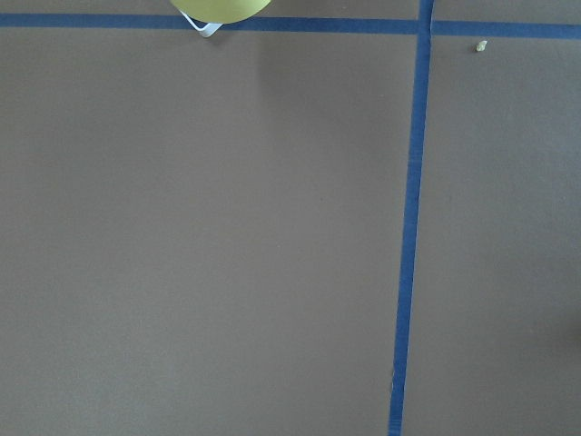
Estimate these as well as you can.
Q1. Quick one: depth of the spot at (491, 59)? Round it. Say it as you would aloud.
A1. twenty-nine centimetres

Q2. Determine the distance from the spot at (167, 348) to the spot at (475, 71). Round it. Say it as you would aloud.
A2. thirty-one centimetres

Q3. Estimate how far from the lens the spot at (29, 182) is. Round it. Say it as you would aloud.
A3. thirty-three centimetres

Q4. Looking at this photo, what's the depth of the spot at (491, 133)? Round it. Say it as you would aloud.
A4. thirty centimetres

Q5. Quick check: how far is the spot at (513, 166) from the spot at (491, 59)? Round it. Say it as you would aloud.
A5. eight centimetres

